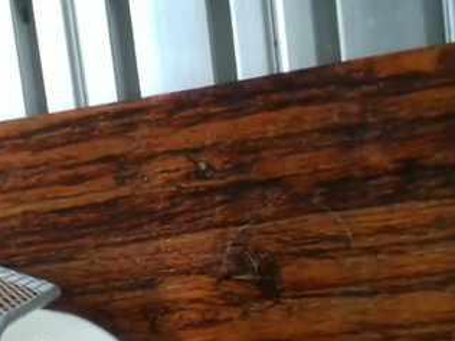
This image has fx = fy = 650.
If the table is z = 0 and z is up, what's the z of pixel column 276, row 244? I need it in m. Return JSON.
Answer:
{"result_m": 0.000}
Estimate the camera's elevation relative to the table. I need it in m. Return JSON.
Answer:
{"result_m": 0.264}
